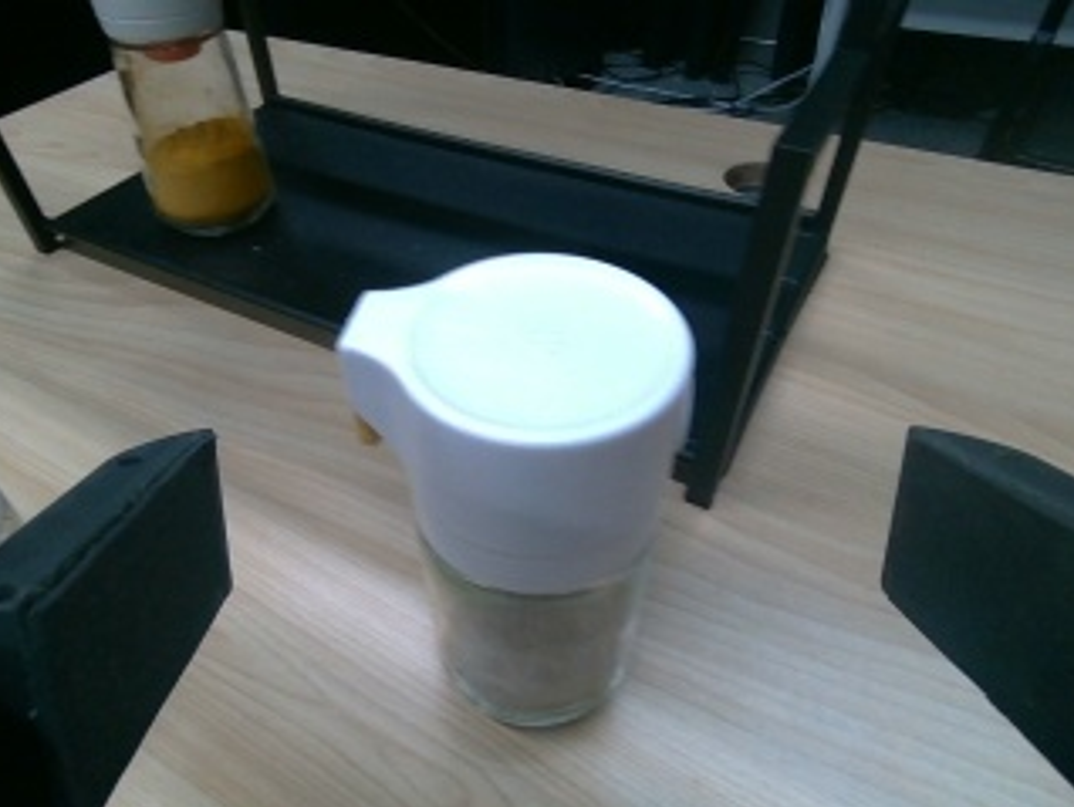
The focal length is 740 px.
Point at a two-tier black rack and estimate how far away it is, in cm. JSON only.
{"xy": [406, 200], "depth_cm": 42.4}
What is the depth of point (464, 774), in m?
0.210
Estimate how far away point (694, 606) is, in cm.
24.6
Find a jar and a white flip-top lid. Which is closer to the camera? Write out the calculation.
Jar: pixel (200, 153), depth ≈ 36.7 cm
White flip-top lid: pixel (515, 362), depth ≈ 14.1 cm
Depths: 14.1 < 36.7
Answer: white flip-top lid
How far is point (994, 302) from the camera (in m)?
0.358
